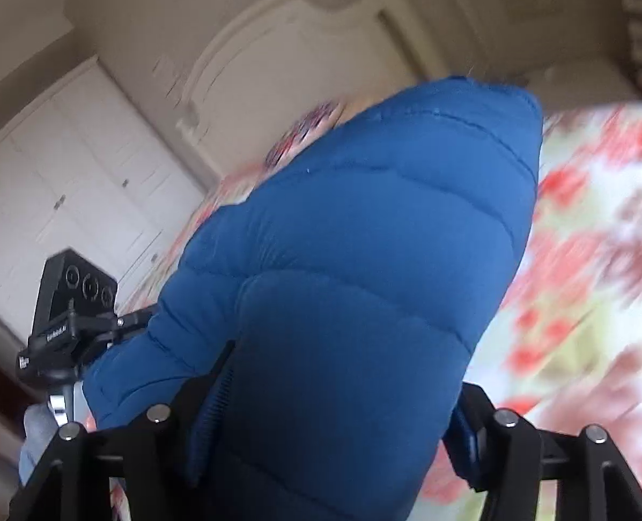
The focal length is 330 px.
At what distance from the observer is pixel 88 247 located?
1.752 m

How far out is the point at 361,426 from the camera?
0.070 meters

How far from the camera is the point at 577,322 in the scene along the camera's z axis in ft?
0.458

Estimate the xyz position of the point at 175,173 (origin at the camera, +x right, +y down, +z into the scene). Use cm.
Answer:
(-105.5, -62.5, 217.1)

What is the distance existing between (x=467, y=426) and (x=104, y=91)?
266.7 cm

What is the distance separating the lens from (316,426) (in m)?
0.072

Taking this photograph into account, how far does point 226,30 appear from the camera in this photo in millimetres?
1117

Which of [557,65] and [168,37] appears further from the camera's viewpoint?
[168,37]

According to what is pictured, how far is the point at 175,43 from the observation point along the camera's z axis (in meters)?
1.347

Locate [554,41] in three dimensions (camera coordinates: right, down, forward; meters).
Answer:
(0.666, -0.644, 0.617)

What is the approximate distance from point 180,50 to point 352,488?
75.23 inches

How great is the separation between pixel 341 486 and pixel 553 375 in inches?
5.15

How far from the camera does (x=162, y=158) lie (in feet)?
6.908

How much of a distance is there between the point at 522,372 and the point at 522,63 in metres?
1.016

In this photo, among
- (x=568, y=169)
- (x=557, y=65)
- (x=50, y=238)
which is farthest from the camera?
(x=50, y=238)

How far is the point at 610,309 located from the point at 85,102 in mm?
2661

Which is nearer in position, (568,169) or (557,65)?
(568,169)

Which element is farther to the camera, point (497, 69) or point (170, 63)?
point (170, 63)

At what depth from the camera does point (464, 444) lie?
69mm

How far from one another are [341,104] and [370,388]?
1.218 m

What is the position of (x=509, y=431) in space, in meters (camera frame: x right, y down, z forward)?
(0.046, 0.042, 0.064)

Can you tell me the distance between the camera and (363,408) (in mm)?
72

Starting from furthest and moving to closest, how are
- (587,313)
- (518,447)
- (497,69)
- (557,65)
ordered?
(497,69)
(557,65)
(587,313)
(518,447)
